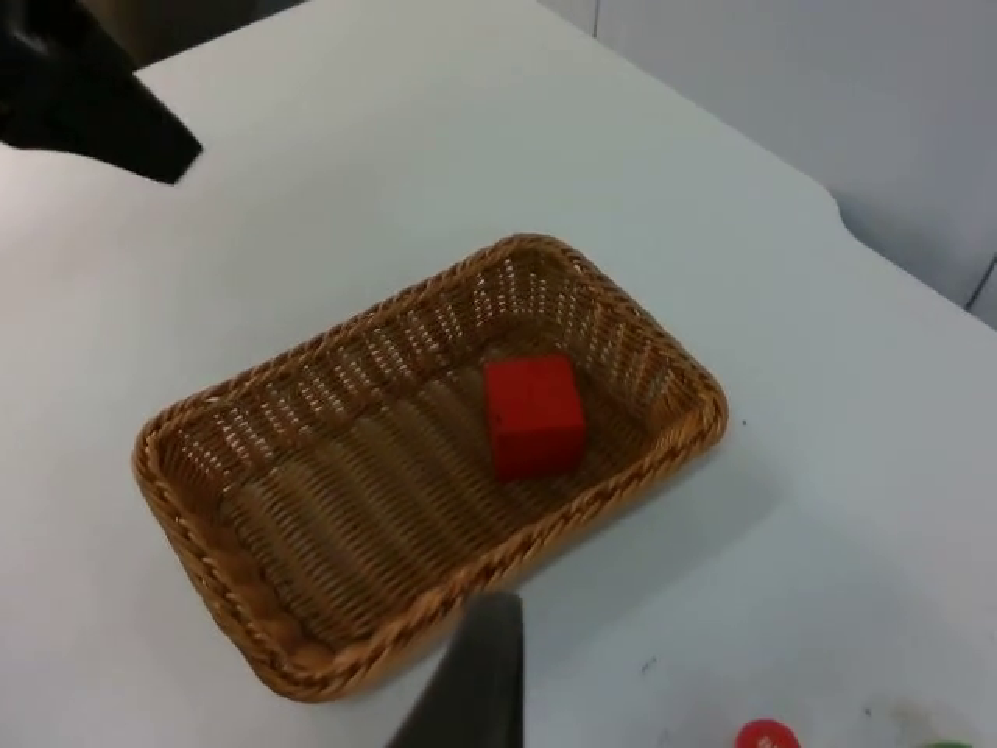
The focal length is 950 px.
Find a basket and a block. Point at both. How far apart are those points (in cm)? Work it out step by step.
Basket: at (334, 513), depth ≈ 54.8 cm
Block: at (531, 393), depth ≈ 53.1 cm
Offset in the image plane ≈ 13.3 cm
Depth offset = 54.8 - 53.1 = 1.7 cm
Straight-line distance = √(offset in the image plane² + depth offset²) = √(13.3² + 1.7²) = 13.4 cm
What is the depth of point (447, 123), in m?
0.79
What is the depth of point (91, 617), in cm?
51.8
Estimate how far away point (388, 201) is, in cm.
72.7
